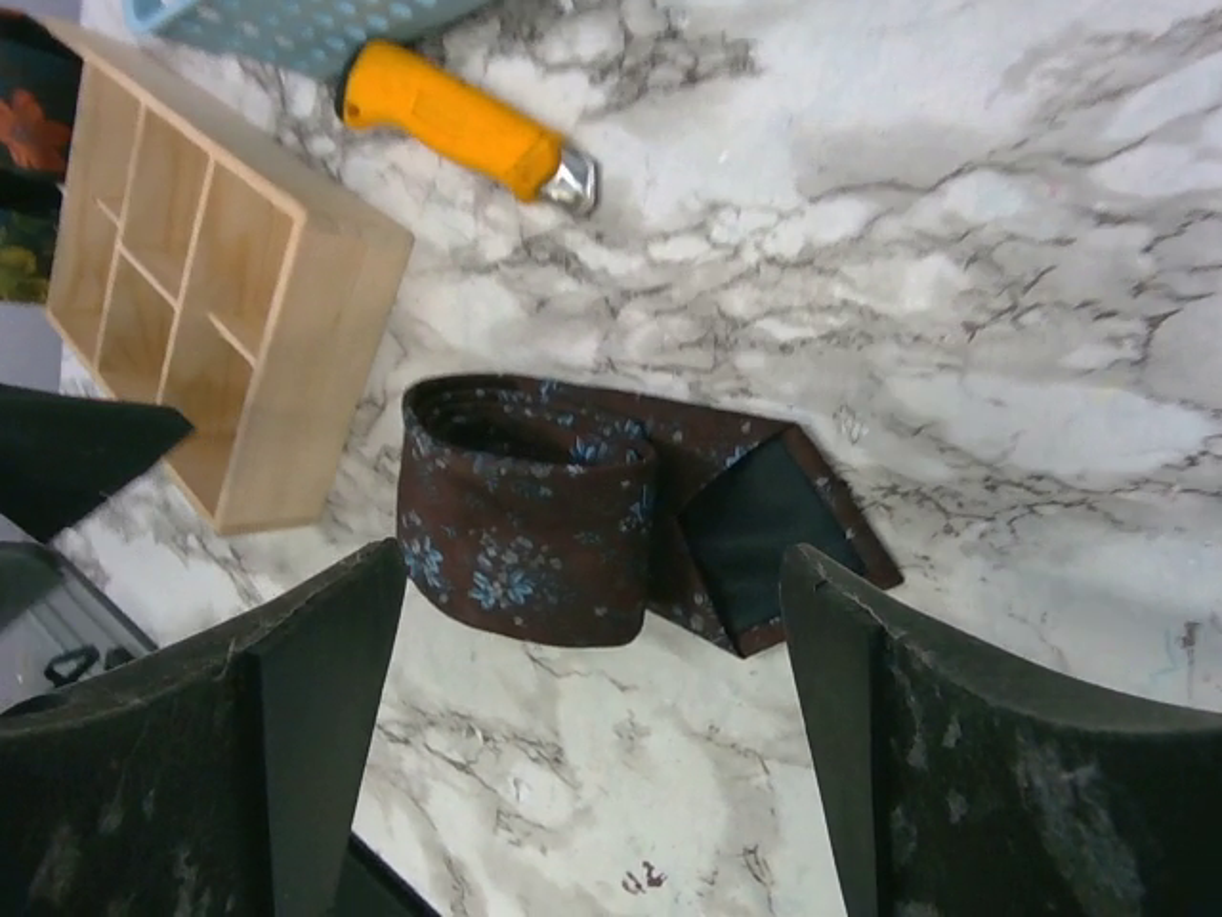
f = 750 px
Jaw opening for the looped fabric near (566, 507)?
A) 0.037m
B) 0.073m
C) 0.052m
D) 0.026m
B) 0.073m
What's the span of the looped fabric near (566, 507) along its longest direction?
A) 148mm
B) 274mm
A) 148mm
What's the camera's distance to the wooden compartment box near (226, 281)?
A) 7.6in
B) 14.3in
B) 14.3in
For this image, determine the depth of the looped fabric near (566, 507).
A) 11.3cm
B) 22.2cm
B) 22.2cm
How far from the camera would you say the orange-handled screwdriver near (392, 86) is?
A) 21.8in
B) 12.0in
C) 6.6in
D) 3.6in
B) 12.0in
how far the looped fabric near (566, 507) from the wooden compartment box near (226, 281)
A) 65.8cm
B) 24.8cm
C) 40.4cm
B) 24.8cm
